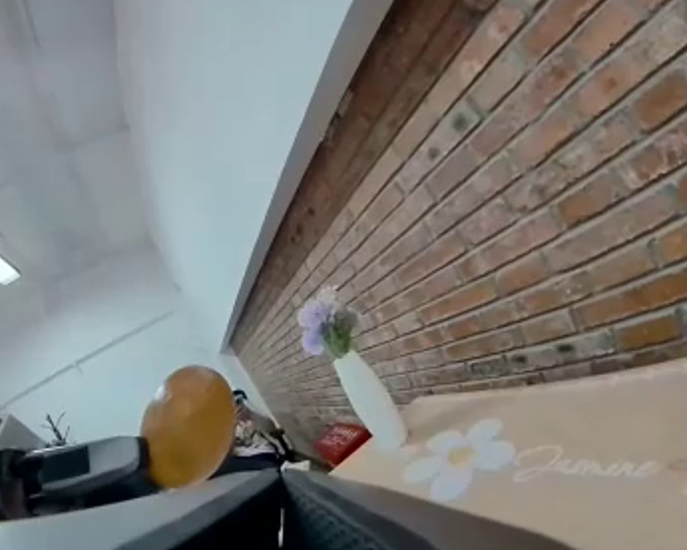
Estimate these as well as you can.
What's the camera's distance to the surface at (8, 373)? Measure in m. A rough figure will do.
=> 1.9
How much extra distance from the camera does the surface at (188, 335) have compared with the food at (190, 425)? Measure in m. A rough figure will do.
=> 2.9
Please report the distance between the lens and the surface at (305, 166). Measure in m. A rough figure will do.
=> 0.8
